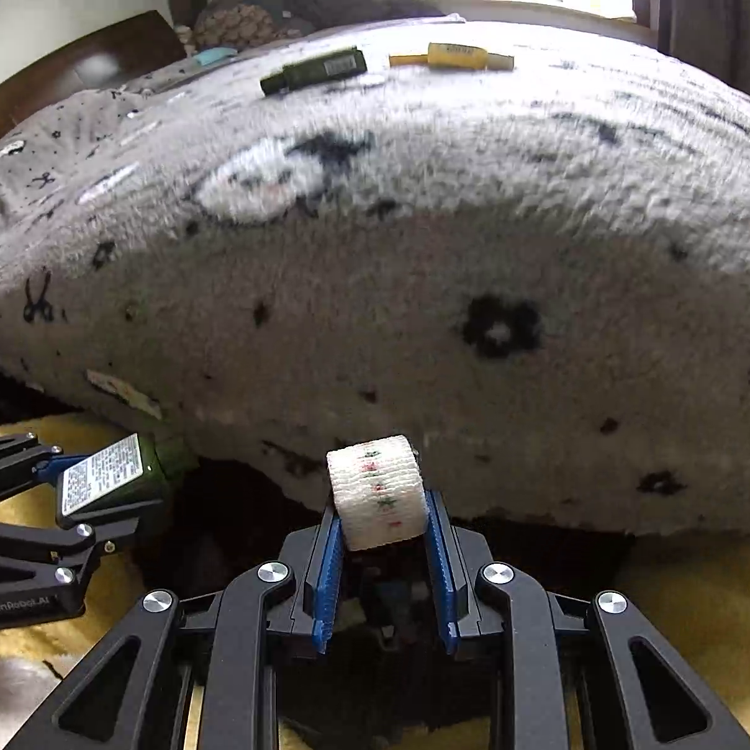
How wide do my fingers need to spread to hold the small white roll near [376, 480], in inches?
1.0 in
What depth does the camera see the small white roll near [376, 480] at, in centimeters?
11.1 cm
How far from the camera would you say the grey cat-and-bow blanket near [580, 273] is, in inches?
4.5 in
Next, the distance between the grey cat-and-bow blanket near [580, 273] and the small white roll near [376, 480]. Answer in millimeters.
98 mm
